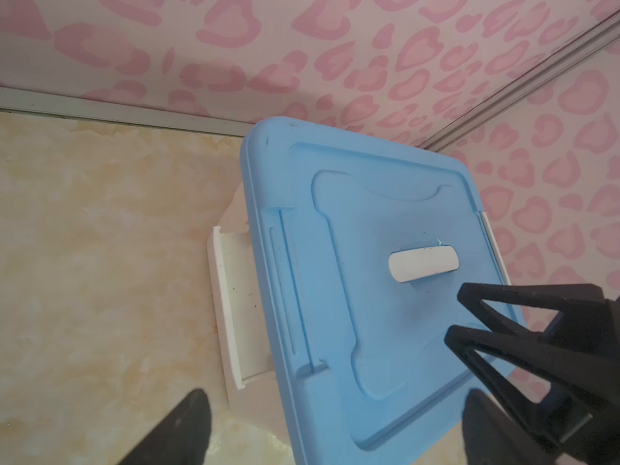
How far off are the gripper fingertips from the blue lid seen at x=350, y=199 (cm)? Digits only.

18.0

